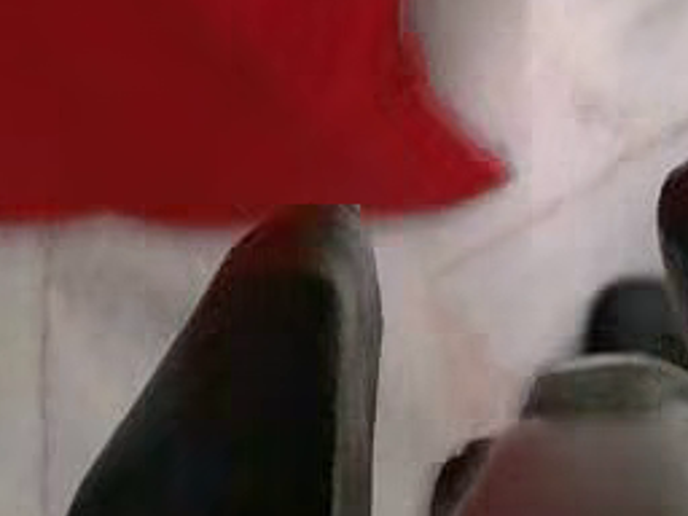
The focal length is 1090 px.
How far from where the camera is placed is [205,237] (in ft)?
2.279

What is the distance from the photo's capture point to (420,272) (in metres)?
0.657

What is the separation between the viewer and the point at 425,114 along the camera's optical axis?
57.8 centimetres

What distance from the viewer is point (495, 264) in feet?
2.112

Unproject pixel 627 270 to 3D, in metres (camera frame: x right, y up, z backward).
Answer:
(0.165, -0.007, -0.624)

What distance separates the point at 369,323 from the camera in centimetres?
8.8

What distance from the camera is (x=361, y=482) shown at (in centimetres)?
7.5

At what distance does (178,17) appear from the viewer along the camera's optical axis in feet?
1.506

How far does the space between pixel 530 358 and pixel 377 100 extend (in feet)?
0.659

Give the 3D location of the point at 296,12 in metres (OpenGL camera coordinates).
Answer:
(-0.020, 0.106, -0.464)

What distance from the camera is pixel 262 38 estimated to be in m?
0.464

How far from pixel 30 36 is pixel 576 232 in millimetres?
321

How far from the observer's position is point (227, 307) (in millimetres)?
72

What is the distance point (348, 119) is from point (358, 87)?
0.059ft

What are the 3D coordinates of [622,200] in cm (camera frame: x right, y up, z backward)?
(16.2, 3.3, -62.3)
